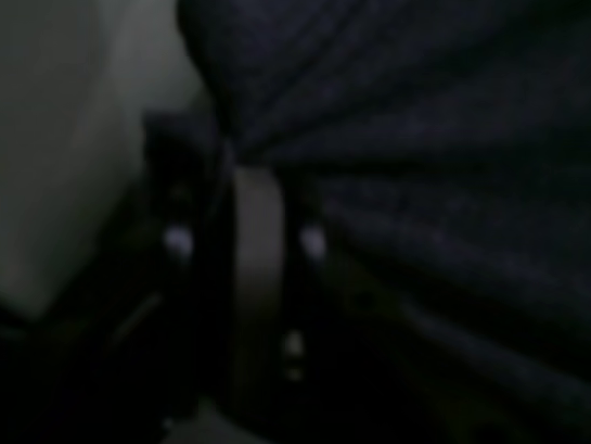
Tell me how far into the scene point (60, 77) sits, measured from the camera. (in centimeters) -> about 20.9 cm
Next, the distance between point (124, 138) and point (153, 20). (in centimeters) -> about 4.4 cm
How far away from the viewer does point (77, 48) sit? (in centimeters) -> about 20.9 cm
